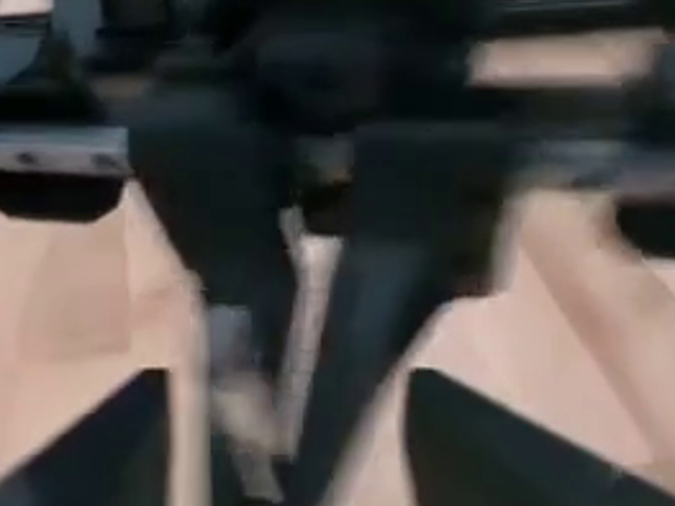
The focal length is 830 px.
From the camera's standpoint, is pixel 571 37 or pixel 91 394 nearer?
pixel 91 394

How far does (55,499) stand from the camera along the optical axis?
67 mm

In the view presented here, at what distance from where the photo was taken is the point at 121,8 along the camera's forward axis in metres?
0.519

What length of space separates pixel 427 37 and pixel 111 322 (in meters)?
0.227

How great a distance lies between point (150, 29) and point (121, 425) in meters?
0.480

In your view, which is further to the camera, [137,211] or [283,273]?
[137,211]

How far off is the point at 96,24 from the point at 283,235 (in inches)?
17.29

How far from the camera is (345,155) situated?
0.150m

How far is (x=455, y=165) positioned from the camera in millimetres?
147

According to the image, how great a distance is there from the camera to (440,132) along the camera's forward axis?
0.144m

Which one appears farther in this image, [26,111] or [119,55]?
[119,55]

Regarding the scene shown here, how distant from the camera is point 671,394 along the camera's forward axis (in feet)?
1.080

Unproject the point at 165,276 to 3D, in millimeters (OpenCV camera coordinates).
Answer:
(-78, 10, 367)

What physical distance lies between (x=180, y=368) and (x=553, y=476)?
0.856ft

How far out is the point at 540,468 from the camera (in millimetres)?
78

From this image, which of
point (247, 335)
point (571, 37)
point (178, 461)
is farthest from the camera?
point (571, 37)

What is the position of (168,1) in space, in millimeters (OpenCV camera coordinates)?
(-109, -161, 524)

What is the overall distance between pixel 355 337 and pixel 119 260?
25.3 cm

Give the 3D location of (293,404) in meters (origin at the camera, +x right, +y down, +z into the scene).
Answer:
(-0.008, 0.027, 0.148)

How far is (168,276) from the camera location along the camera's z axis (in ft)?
1.205

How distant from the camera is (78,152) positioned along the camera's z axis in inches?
6.47

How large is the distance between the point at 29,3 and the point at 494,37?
0.341m

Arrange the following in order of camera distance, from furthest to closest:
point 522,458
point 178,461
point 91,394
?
point 91,394 → point 178,461 → point 522,458
